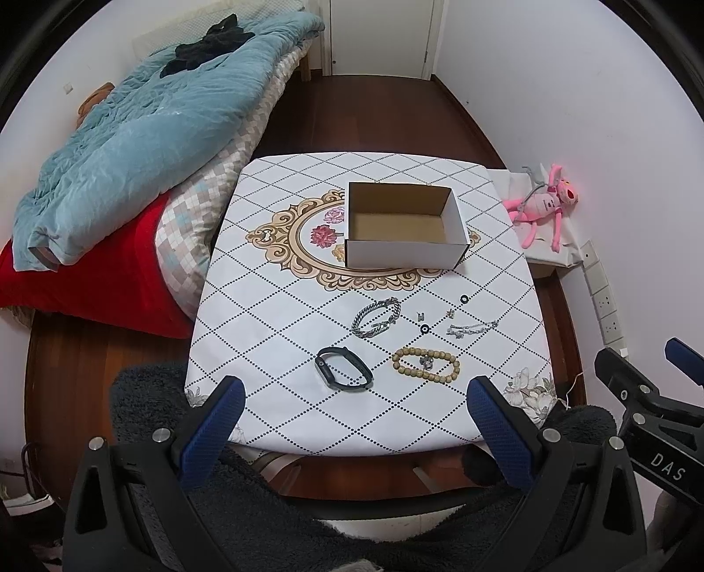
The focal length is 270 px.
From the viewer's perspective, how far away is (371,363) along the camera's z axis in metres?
0.357

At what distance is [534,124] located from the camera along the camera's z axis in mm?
781

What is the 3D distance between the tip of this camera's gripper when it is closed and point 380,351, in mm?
240

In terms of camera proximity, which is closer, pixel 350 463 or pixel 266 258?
pixel 266 258

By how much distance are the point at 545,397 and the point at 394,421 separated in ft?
0.835

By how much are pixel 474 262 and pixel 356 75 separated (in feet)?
7.419

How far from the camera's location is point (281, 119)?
135.8cm

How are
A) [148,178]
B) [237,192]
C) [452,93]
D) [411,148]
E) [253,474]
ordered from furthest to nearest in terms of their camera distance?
[452,93], [411,148], [237,192], [148,178], [253,474]

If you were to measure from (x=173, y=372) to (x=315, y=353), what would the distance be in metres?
0.231

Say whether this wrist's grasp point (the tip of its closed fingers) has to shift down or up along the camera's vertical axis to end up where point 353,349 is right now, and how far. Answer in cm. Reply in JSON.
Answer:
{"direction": "down", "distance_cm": 3.4}

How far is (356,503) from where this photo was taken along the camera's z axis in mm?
317

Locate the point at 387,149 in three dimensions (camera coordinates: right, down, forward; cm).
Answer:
(17.5, -77.0, 123.2)

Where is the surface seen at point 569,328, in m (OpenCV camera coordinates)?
(0.810, 0.109, 0.773)

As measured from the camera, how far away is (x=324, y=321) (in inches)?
15.00

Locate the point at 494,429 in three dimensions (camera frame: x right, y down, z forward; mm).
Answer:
(52, 48, 82)

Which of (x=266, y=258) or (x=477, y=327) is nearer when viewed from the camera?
(x=477, y=327)

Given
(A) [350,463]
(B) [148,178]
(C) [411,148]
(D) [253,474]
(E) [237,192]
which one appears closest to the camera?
(D) [253,474]

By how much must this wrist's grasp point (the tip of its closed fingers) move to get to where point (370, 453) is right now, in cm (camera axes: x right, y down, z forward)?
(2.2, 16.7, 18.1)

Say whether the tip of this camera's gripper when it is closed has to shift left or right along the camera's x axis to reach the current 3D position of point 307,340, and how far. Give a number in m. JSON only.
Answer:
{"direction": "left", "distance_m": 0.064}

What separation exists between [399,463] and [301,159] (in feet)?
2.713

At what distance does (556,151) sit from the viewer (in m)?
0.708

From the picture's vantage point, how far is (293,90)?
1.566 metres

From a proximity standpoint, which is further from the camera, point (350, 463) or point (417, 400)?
point (350, 463)

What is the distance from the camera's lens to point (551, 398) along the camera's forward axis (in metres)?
0.331

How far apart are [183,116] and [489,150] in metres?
1.464

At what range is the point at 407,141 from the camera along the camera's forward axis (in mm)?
1274

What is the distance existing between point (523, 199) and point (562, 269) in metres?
0.314
